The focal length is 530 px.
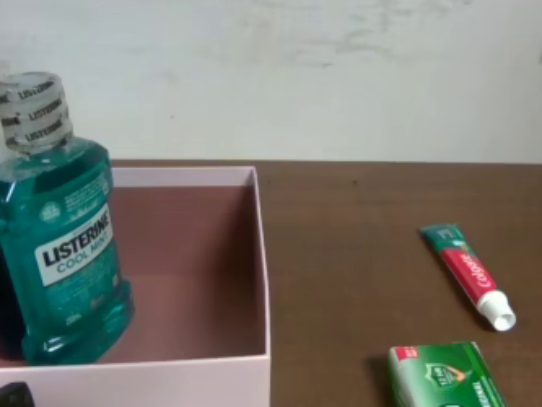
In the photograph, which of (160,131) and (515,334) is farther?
(160,131)

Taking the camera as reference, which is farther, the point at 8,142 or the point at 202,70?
the point at 202,70

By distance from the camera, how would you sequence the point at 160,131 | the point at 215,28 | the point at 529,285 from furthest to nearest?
the point at 160,131, the point at 215,28, the point at 529,285

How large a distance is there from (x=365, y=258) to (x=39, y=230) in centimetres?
26.7

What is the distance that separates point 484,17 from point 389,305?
35.7 cm

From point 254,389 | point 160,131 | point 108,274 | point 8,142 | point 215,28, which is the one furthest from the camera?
point 160,131

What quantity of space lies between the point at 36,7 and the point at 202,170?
31.0cm

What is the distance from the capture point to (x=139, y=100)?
23.54 inches

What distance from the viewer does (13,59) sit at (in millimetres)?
573

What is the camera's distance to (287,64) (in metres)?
0.58

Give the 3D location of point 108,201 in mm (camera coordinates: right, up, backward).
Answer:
(-94, 1, -311)

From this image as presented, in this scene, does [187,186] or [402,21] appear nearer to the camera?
[187,186]

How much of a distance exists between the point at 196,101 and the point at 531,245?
378 mm

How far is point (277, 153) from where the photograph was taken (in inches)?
24.93

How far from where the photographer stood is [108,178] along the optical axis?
307 millimetres

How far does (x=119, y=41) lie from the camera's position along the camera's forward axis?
1.859ft

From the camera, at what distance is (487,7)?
1.841 ft

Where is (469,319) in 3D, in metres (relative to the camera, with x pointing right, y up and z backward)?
(0.145, -0.085, -0.376)

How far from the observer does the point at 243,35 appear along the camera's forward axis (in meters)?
0.57

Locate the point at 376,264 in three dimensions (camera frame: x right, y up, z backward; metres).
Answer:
(0.089, -0.051, -0.441)

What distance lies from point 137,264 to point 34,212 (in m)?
0.15

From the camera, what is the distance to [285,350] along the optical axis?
0.35 meters

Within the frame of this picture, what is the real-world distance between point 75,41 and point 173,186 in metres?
0.28
